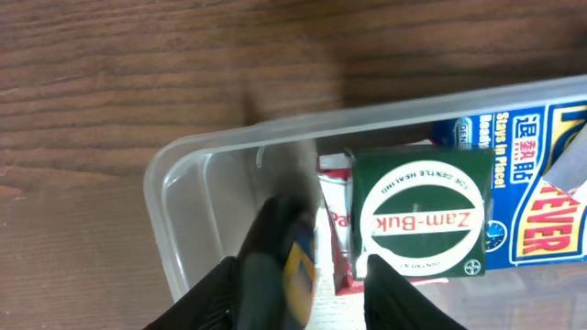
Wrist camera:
With the camera held level facing north, which way from centre lies the green Zam-Buk box at (x=420, y=184), east or west?
east
I want a half-size crop that includes the green Zam-Buk box at (x=420, y=184). Which half do I discard, left or right?
left
On a centred gripper, which side is a bumper pad against the blue pack at (x=535, y=233) least needed, right or left?
left
